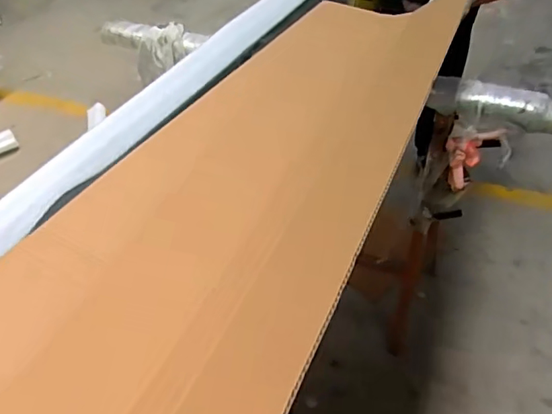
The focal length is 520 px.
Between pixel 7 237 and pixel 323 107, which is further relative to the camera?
pixel 323 107

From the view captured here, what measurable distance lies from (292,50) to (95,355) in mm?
800

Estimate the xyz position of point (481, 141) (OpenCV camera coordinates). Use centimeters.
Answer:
(48.1, -15.4, 121.7)

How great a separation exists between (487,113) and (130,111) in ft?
2.440

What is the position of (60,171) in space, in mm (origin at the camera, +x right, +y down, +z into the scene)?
(-379, -62, 924)

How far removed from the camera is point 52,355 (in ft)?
2.201

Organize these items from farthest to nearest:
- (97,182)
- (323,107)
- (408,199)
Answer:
1. (408,199)
2. (323,107)
3. (97,182)

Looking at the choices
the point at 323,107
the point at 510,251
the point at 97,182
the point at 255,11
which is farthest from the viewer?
the point at 510,251

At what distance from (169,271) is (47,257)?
175 mm

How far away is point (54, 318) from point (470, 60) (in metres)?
2.530

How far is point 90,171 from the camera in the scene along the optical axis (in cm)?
92.8

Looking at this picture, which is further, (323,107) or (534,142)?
(534,142)

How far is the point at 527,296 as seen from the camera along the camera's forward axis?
172.3 cm

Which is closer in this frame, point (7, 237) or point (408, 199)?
point (7, 237)

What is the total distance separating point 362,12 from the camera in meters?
1.277

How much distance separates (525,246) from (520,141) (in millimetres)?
741

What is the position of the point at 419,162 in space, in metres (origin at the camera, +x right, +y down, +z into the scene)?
(0.343, -0.107, 1.247)

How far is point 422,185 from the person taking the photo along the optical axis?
127.4cm

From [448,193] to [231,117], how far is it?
0.597 metres

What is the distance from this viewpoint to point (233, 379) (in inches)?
22.34

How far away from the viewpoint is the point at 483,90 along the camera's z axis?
1.104m

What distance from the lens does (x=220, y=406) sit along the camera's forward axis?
0.550 meters

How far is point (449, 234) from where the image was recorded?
6.480 feet
